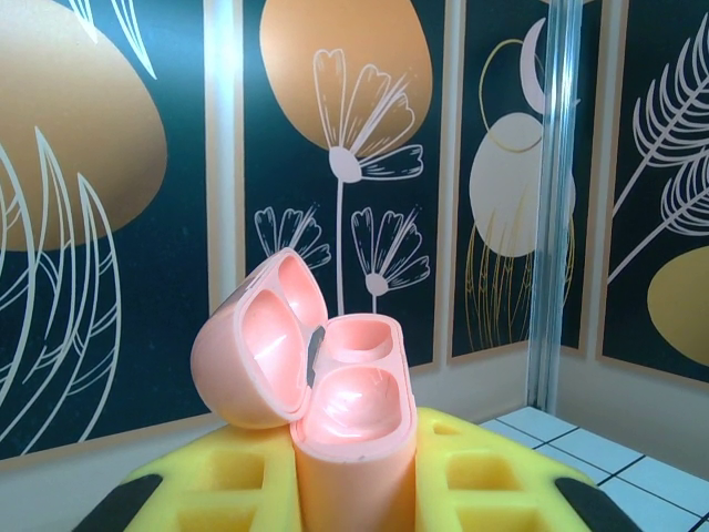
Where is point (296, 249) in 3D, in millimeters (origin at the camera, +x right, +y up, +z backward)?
(-70, 23, -550)

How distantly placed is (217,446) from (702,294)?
0.78 meters

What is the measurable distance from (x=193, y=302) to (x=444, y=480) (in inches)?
18.32

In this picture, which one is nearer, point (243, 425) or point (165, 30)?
point (243, 425)

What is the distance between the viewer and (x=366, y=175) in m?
0.60

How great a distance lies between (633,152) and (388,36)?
44.1cm

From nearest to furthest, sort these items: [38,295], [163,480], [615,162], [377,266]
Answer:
[163,480] < [38,295] < [377,266] < [615,162]

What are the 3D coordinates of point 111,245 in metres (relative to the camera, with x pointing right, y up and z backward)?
(-0.243, 0.023, -0.438)

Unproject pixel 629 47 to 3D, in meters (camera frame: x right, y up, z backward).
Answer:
(0.447, 0.356, -0.699)

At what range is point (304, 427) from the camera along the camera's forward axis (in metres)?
0.07

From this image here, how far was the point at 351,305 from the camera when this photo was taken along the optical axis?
60.5 cm

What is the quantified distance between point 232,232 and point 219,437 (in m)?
0.45

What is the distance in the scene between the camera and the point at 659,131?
0.67m

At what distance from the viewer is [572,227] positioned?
0.80 metres

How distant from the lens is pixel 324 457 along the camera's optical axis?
0.217 feet

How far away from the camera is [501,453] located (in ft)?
0.23

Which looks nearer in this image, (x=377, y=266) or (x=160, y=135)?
(x=160, y=135)

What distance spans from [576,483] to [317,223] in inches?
20.24

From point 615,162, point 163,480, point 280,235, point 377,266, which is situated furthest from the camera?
point 615,162

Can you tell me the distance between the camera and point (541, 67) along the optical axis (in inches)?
30.65

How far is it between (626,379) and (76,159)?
84.3 centimetres

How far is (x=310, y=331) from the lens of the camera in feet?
0.34

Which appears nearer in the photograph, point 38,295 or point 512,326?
point 38,295
